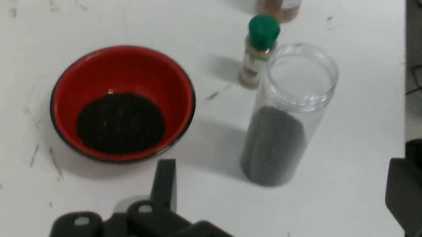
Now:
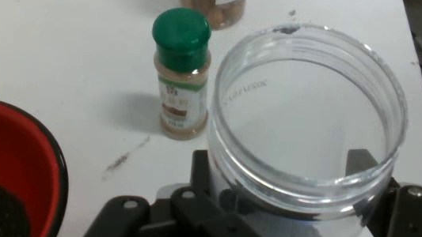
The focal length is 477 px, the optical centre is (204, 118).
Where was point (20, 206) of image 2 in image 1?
[160, 111]
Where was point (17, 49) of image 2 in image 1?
[153, 20]
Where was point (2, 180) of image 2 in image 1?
[150, 96]
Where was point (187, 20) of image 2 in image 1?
[268, 22]
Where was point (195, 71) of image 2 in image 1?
[267, 51]
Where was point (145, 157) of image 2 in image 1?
[227, 96]
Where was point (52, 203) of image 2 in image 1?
[188, 108]
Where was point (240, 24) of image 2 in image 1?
[293, 21]
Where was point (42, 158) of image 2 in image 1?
[180, 86]
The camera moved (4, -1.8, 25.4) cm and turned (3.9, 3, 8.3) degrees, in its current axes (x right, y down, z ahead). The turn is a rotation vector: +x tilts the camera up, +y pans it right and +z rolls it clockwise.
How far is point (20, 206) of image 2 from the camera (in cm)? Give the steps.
In image 1: (160, 111)
Lens distortion: small
Without the rotation = (160, 111) rotated by (-3.9, -3, -8.3) degrees = (136, 152)
Shift in x = 136 - 20 = 116 px
Pixels from centre = 136 - 204 = -68 px
Depth = (focal length × move right - pixels from centre × move ahead) / shift = (477 × 4 - (-68) × 25.4) / 116 = (1908 - (-1727.2)) / 116 = 3635.2 / 116 = 31.3 cm
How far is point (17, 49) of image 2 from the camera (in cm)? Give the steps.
In image 1: (153, 20)
Lens distortion: small
Without the rotation = (153, 20) rotated by (-3.9, -3, -8.3) degrees = (117, 63)
Shift in x = 117 - 17 = 100 px
Pixels from centre = 117 - 204 = -87 px
Depth = (focal length × move right - pixels from centre × move ahead) / shift = (477 × 4 - (-87) × 25.4) / 100 = (1908 - (-2209.8)) / 100 = 4117.8 / 100 = 41.2 cm
